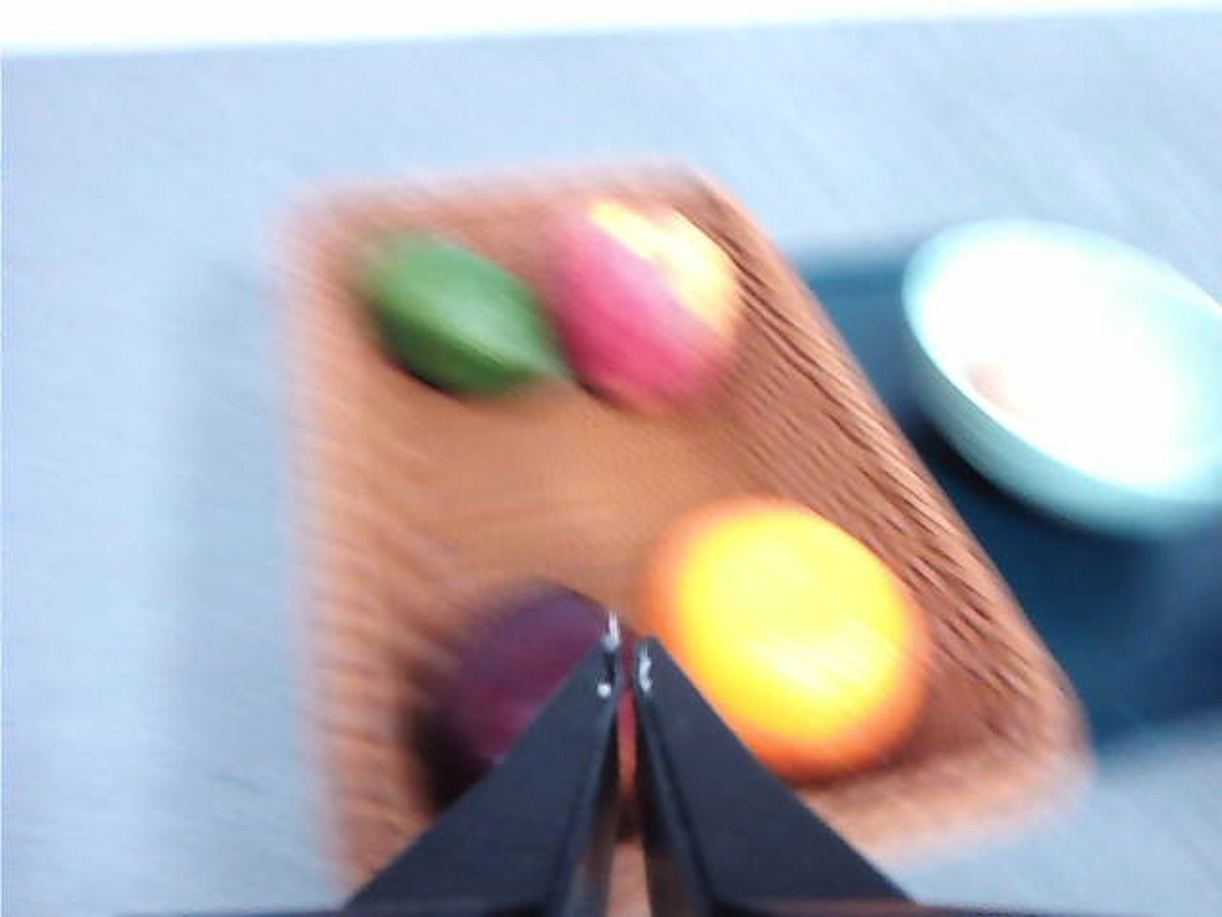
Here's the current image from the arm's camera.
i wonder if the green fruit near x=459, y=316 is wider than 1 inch yes
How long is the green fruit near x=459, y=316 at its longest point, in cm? Best guess, 10.2 centimeters.
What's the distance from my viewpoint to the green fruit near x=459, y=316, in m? Roughly 0.342 meters from the viewpoint.
